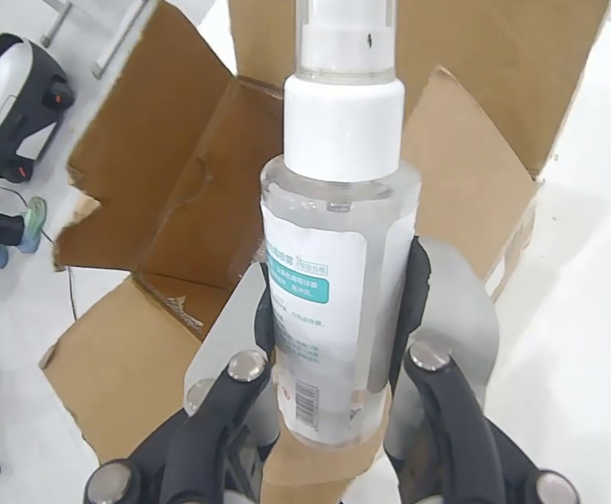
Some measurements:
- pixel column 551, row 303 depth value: 14 in.
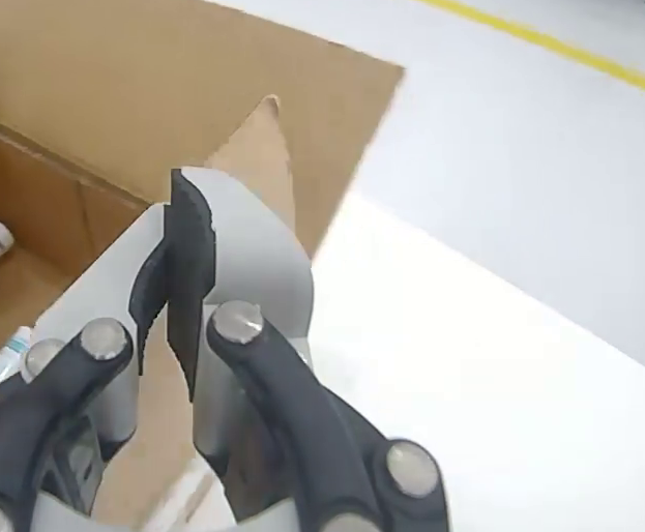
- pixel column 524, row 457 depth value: 16 in.
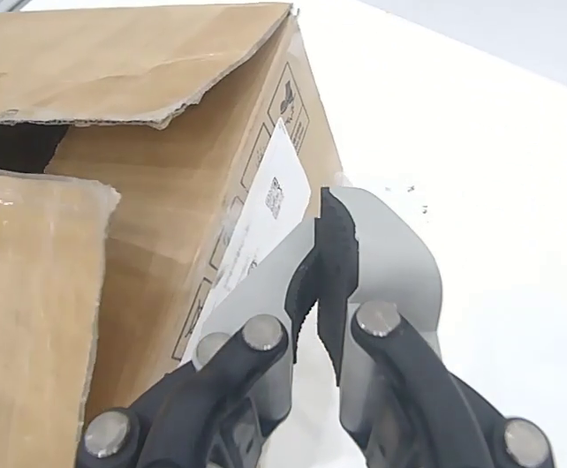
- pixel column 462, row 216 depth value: 12 in.
